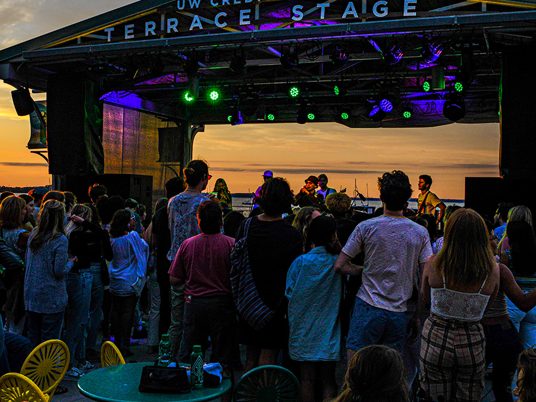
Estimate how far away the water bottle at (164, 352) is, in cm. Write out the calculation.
Edges: (166, 334), (164, 366)
Actual size ≈ 17.5 cm
Size in pixels = sqrt((166 - 164)^2 + (366 - 334)^2) = 32 px
Focal length ≈ 530 px
Depth = focal length * actual size / size in pixels = 530 * 17.5 / 32 = 289.8 cm
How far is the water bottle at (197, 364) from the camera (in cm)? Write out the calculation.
Edges: (196, 345), (196, 389)
Actual size ≈ 22.7 cm
Size in pixels = 389 - 345 = 44 px
Depth = focal length * actual size / size in pixels = 530 * 22.7 / 44 = 273.4 cm
